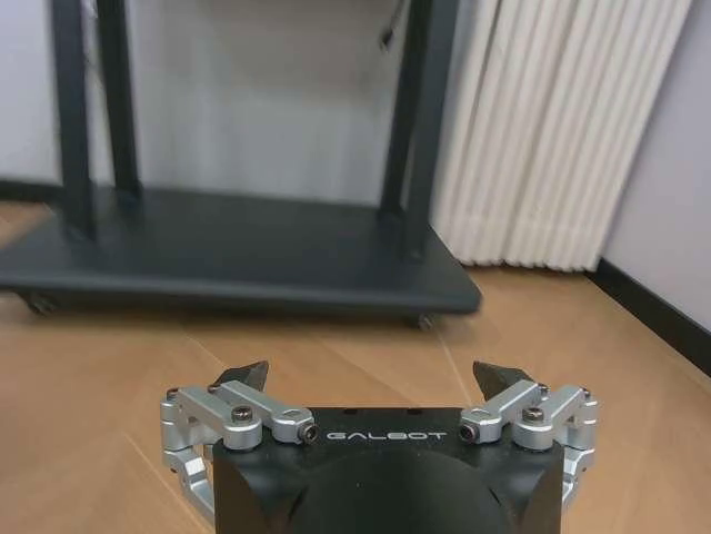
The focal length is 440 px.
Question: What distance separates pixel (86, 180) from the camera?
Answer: 63.4 centimeters, roughly.

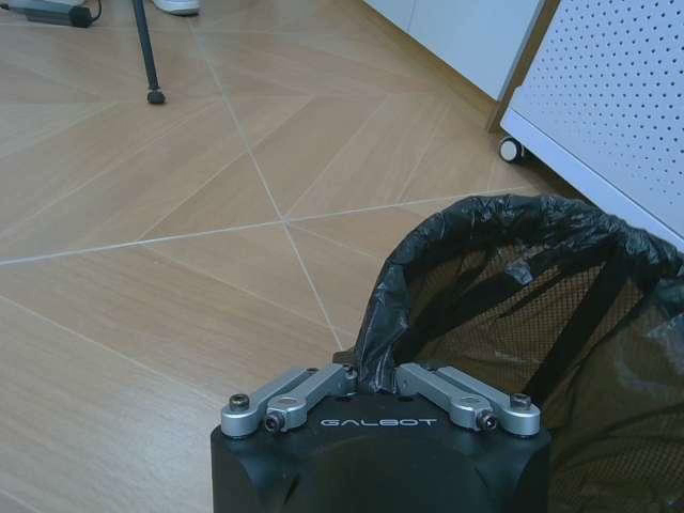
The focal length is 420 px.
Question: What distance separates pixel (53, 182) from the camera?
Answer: 60.9 centimeters, roughly.

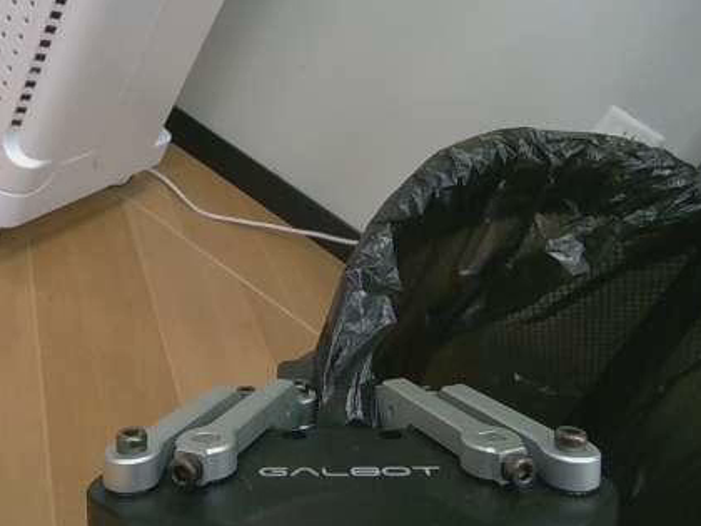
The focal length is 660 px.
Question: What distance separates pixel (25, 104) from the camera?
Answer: 57.2 centimeters, roughly.

